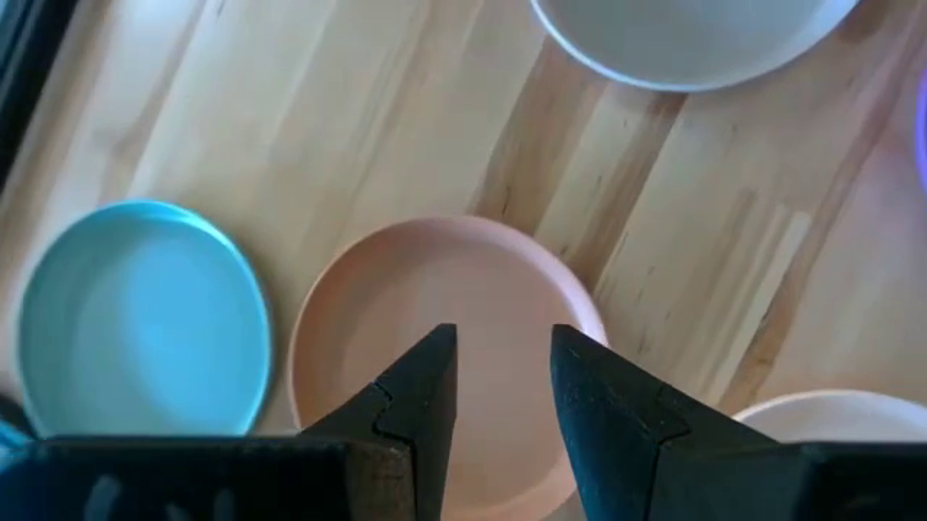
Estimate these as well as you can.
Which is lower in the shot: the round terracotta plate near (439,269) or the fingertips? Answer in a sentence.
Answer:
In the shot, the fingertips appear lower than the round terracotta plate near (439,269).
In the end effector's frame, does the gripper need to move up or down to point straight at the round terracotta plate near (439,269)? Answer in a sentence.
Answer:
Move down.
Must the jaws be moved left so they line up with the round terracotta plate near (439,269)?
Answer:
Yes
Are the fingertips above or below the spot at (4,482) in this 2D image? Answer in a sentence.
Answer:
In the 2D image, the fingertips are above the spot at (4,482).
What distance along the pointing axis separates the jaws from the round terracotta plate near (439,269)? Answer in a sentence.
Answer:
It's 17.1 centimeters.
